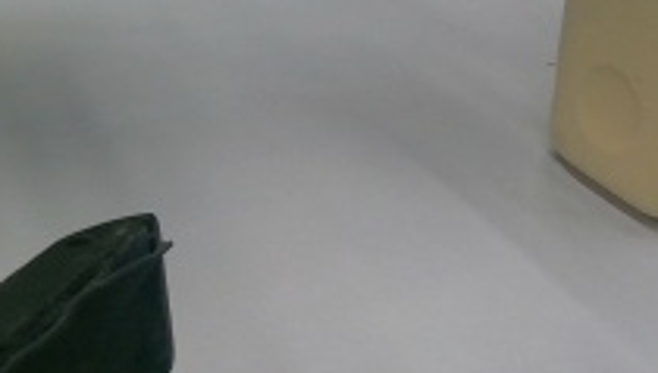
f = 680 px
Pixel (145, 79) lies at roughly 371 millimetres from the camera.
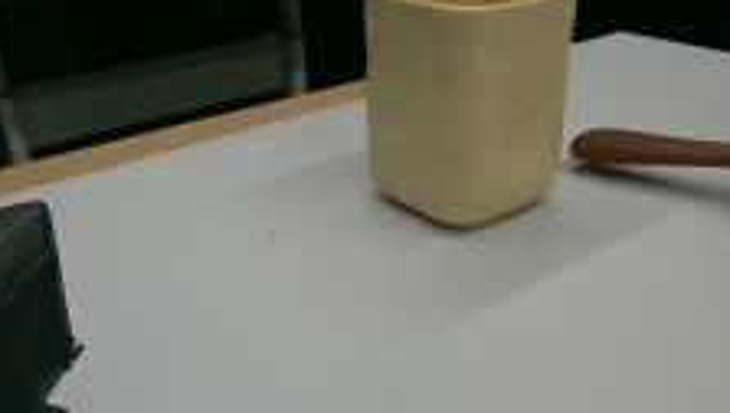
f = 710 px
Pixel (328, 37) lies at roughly 2061 millimetres from the camera.
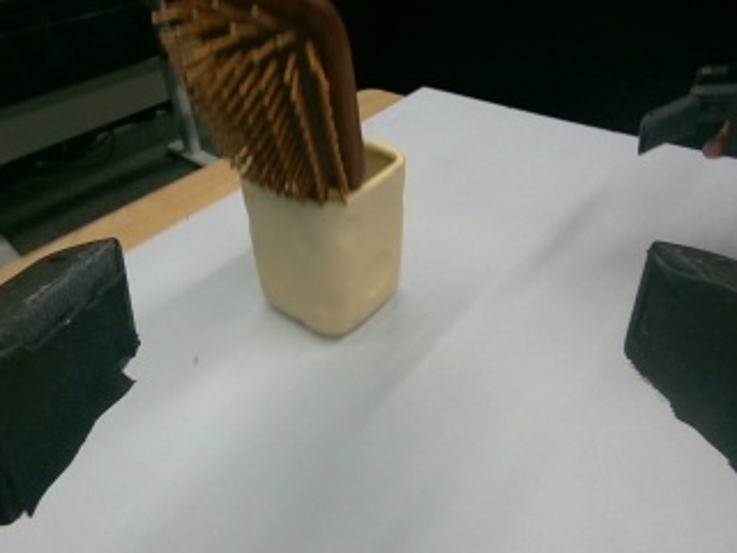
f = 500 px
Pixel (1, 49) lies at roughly 1355 millimetres from the camera.
